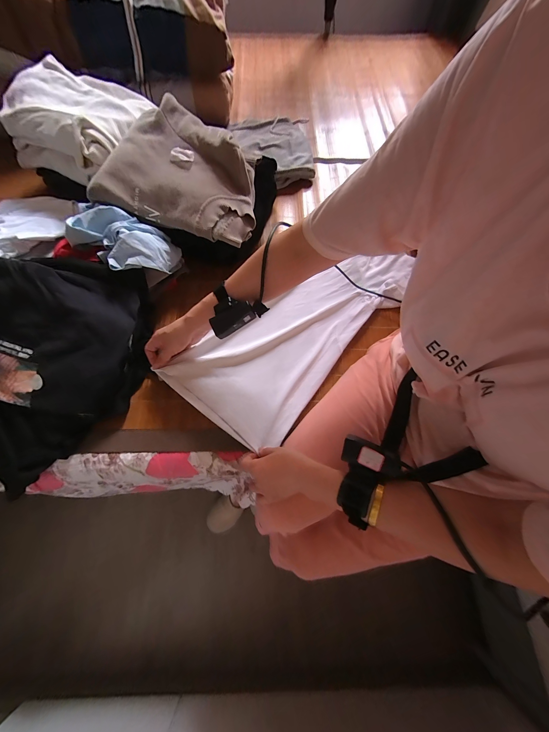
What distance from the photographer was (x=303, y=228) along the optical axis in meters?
0.308

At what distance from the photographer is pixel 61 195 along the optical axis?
0.625m

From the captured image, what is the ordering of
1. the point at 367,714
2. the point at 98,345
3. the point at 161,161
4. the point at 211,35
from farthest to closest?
the point at 211,35 > the point at 367,714 > the point at 161,161 > the point at 98,345

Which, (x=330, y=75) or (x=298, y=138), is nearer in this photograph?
(x=298, y=138)

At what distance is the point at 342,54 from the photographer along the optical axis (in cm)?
99.8

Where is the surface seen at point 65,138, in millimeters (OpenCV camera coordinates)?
(-443, -482, 499)

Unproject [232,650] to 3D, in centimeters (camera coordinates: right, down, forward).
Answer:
(-12.1, 81.2, 67.3)

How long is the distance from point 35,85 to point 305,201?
0.668 meters

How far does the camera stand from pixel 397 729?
1.795ft

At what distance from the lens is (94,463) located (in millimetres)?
421

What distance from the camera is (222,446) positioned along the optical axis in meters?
0.445

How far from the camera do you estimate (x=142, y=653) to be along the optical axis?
0.648 m

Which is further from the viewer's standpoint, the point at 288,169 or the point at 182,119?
the point at 288,169

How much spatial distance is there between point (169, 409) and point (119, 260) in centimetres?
30.1

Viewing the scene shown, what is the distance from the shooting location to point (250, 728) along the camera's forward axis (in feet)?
1.800

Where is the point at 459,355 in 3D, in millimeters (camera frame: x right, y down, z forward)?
(186, -11, 236)

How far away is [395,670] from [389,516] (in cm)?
78.6

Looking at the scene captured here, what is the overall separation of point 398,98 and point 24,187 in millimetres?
1286

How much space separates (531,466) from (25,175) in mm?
1215

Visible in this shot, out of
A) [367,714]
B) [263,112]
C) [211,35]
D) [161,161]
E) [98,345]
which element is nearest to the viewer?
[98,345]

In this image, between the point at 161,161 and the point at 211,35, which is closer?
the point at 161,161

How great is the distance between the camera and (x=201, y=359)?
46.3 cm

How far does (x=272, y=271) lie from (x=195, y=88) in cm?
85.4
